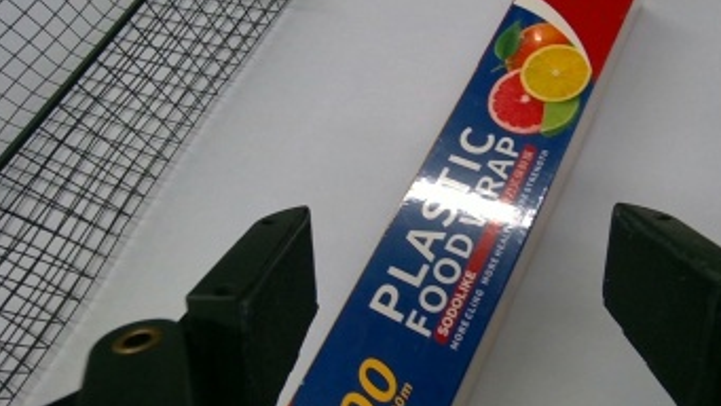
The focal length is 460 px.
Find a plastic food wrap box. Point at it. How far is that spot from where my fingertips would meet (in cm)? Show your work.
Where the fingertips would meet: pixel (458, 229), depth ≈ 11.2 cm
Plastic food wrap box: pixel (472, 235), depth ≈ 17.0 cm
Forward = object depth − fingertip depth = 17.0 − 11.2 = 5.8 cm
Right of the fingertips ≈ 1.0 cm
Down from the fingertips ≈ 0.6 cm
Straight-line distance = √(forward² + right² + down²) = √(5.8² + 1.0² + 0.6²) = 5.9 cm
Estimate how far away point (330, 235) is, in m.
0.241
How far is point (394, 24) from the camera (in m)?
0.298
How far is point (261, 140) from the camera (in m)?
0.276
